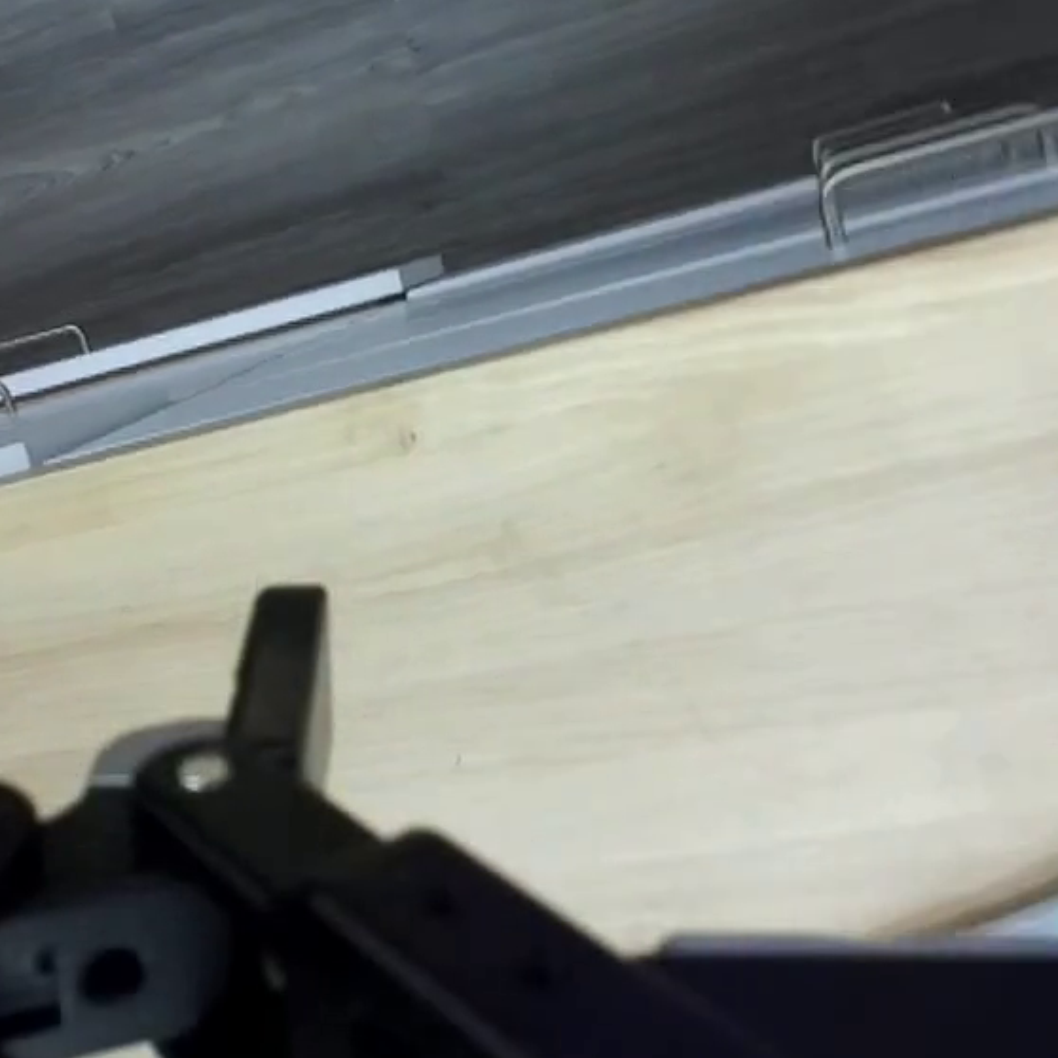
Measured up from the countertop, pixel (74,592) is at 0.0 centimeters.
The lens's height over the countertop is 46.4 centimeters.
